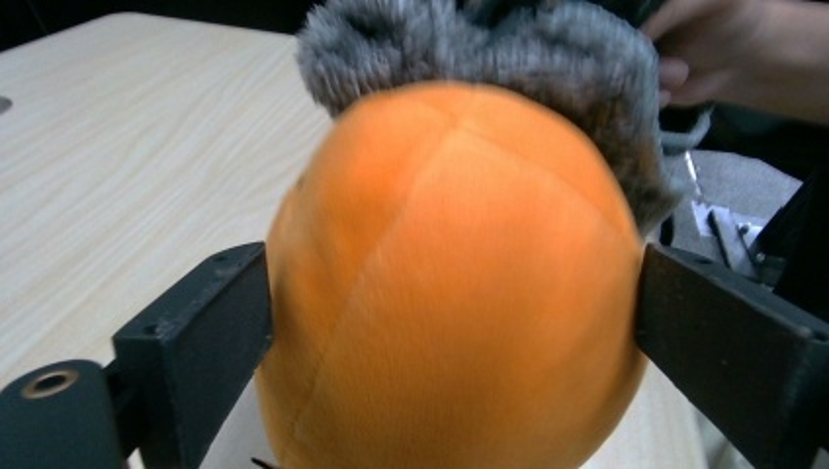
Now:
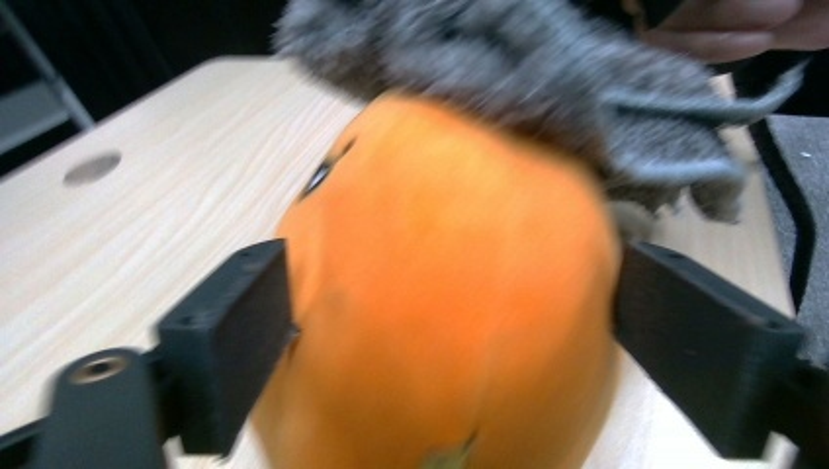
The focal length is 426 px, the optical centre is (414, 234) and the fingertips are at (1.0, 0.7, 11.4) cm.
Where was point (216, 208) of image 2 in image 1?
[146, 163]
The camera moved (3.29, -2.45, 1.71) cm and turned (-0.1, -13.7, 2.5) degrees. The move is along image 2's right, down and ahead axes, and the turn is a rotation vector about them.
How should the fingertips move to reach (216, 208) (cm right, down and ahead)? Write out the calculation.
In image 1: (146, 163)
Lens distortion: small
Without the rotation = (146, 163) rotated by (0.1, 13.7, -2.5) degrees = (269, 178)
Shift in x = 269 - 216 = 53 px
Pixels from centre = 269 - 414 = -145 px
Depth = (focal length · move right - pixels from centre · move ahead) / shift = (426 · 3.29 - (-145) · 1.71) / 53 = (1401.54 - (-247.95)) / 53 = 1649.49 / 53 = 31.1 cm
Right of the camera ≈ -14.6 cm
Down from the camera ≈ -2.0 cm
Offset = (right, down, depth) - fingertips = (-14.6, -2.0, 31.1) - (1.0, 0.7, 11.4) = (-15.6, -2.7, 19.7) cm
Between the fingers? no
